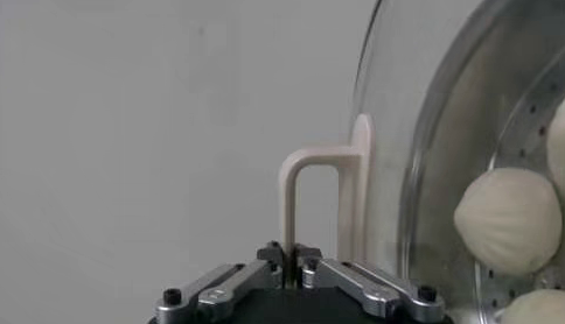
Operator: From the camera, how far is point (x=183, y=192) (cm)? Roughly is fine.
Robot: 51
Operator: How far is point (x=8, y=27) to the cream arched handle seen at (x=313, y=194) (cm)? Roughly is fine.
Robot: 46
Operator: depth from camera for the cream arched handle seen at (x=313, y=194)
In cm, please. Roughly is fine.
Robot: 52
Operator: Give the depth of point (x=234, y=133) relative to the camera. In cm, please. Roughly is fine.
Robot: 50
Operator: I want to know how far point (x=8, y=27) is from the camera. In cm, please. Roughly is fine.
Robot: 49
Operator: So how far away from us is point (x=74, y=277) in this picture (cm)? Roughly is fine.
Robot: 53
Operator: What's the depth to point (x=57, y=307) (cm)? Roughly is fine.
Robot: 53
